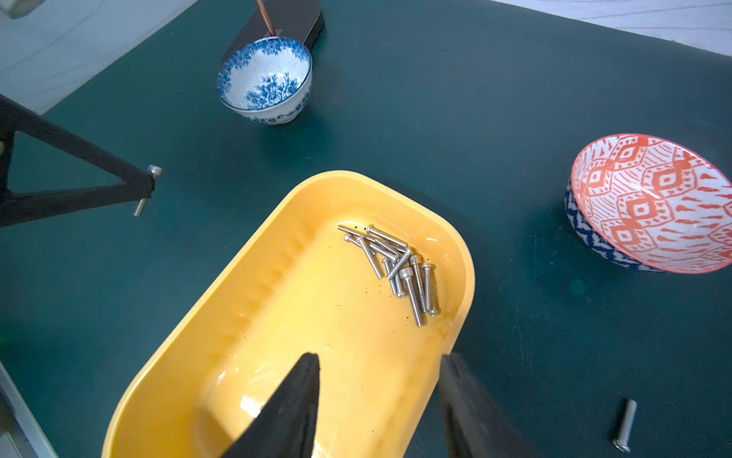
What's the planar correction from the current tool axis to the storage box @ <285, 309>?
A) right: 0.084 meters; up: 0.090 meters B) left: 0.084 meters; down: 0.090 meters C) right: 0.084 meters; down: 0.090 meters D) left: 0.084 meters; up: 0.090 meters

B

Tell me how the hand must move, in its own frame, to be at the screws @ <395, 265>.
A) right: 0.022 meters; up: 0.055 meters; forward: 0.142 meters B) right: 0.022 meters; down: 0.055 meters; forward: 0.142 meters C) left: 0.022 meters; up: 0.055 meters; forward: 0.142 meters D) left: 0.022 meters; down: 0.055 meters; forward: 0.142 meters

B

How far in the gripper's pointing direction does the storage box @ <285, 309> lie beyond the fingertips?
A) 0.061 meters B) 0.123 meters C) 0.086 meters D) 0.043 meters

B

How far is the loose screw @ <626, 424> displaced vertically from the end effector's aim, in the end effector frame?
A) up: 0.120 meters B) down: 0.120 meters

B

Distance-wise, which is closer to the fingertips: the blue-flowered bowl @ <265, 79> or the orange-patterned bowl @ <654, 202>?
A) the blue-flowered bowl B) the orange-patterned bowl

B

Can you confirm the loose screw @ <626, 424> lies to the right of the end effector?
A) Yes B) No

A

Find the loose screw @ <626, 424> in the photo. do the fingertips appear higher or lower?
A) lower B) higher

B

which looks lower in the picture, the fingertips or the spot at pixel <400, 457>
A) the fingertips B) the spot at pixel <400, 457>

B

